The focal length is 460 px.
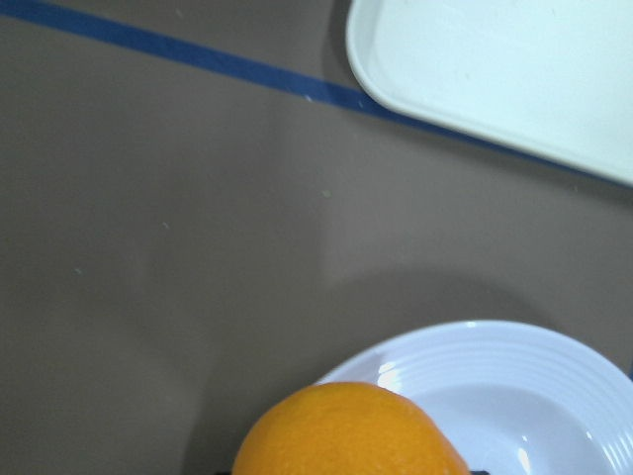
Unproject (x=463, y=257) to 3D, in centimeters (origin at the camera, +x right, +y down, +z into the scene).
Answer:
(7.4, 0.9, 23.2)

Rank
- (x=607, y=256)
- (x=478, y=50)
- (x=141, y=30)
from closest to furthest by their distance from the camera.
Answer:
(x=141, y=30) → (x=478, y=50) → (x=607, y=256)

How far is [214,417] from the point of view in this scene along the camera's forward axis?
0.702 ft

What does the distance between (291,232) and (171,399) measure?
0.095 metres

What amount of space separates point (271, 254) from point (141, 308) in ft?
0.207

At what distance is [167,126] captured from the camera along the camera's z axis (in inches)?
8.12

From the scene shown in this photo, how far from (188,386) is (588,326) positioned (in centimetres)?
20.9

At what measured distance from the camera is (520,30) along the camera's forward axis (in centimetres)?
22.9

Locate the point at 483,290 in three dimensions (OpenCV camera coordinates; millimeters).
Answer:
(85, 26, 235)

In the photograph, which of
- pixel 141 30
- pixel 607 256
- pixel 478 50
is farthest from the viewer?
pixel 607 256

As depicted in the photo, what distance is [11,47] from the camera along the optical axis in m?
0.194

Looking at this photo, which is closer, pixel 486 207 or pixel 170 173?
pixel 170 173

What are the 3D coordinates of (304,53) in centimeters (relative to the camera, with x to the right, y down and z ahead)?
(-0.6, -8.7, 21.4)

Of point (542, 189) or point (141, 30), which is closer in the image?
point (141, 30)

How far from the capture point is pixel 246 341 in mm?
216

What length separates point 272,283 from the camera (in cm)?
21.7

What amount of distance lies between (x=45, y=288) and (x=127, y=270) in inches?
1.37

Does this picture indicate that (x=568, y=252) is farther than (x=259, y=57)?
Yes

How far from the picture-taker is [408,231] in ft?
0.745

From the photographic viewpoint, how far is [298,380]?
220mm

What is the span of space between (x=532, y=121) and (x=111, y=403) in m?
0.243

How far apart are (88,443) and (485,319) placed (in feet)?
0.649

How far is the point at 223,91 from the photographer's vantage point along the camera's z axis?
20.9 centimetres
